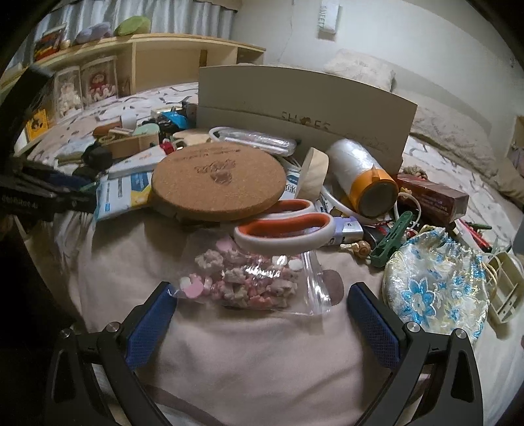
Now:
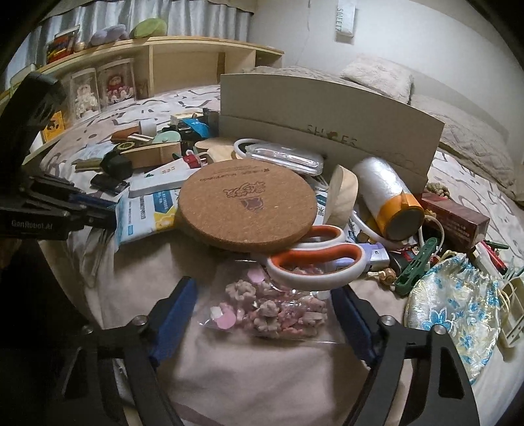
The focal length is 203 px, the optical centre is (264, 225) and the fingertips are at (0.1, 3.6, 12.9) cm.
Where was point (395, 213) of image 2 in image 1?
[366, 186]
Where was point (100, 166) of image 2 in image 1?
[82, 159]
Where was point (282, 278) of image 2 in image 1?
[248, 243]
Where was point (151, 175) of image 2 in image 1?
[129, 161]
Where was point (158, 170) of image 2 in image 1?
[136, 157]
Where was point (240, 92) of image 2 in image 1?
[216, 83]
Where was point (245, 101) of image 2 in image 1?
[221, 91]
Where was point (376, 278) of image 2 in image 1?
[350, 250]
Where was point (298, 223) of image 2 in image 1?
[266, 193]
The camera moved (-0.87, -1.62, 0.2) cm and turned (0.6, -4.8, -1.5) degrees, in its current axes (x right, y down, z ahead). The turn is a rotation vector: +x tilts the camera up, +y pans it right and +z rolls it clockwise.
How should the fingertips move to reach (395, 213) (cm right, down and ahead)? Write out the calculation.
Same point in image 1: (366, 186)
Lens distortion: too large to triangulate
Depth by eye ≈ 12.8 cm
Right of the camera ≈ 9.8 cm
Down from the camera ≈ -0.9 cm
Offset = (right, down, depth) - fingertips = (9.8, -0.9, 12.8) - (0.1, 3.6, 12.9) = (9.7, -4.5, -0.1) cm
Is that point where the fingertips would close? no
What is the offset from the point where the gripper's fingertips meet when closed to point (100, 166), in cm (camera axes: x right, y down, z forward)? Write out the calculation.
Same point in image 1: (82, 159)
Lens distortion: too large to triangulate
Depth by eye ≈ 20.0 cm
Right of the camera ≈ -22.3 cm
Down from the camera ≈ -8.0 cm
Offset = (right, down, depth) - fingertips = (-22.3, -8.0, 20.0) - (0.1, 3.6, 12.9) = (-22.4, -11.6, 7.1) cm
Is that point where the fingertips would close? no
